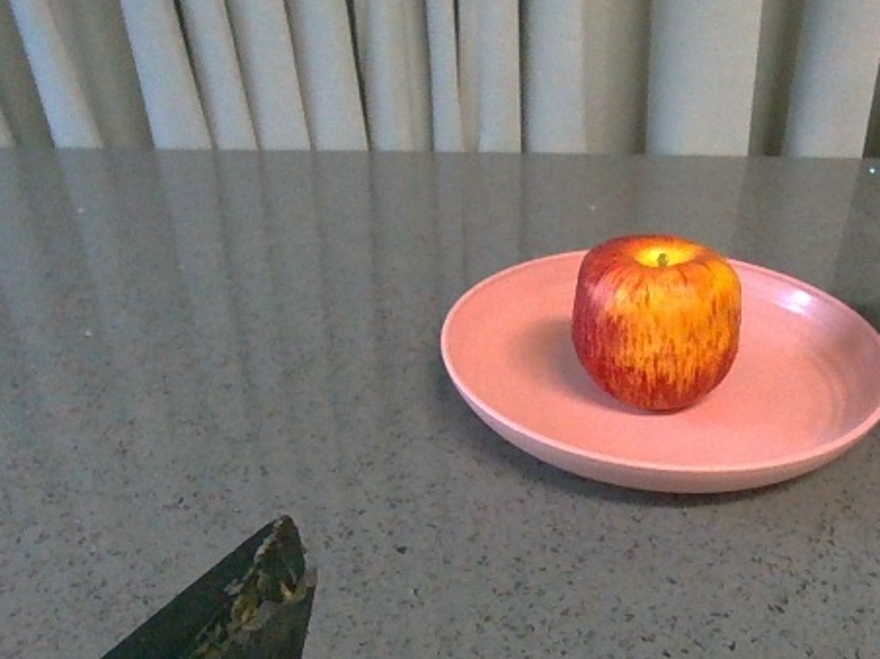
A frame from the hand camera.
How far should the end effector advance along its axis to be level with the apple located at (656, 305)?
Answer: Approximately 7.5 inches
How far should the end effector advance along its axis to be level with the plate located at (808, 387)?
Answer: Approximately 8.7 inches
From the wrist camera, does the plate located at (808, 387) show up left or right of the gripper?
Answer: Right
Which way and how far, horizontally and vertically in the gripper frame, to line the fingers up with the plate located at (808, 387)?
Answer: 4.3 inches to the right, 4.5 inches down
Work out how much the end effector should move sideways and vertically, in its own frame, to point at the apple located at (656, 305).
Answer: 1.3 inches to the right, 2.3 inches down
